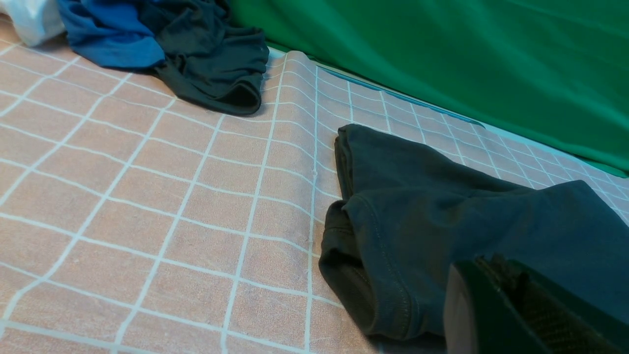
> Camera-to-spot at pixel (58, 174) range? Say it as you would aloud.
Twenty-nine centimetres
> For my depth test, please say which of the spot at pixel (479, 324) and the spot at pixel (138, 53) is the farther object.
The spot at pixel (138, 53)
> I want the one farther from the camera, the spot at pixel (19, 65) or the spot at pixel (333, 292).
The spot at pixel (19, 65)
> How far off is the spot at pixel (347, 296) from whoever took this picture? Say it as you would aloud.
Twenty-nine centimetres
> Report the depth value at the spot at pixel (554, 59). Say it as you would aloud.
Sixty-two centimetres
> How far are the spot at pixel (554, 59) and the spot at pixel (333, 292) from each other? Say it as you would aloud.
Fifty-two centimetres
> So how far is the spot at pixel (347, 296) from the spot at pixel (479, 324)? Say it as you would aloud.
Twenty-one centimetres
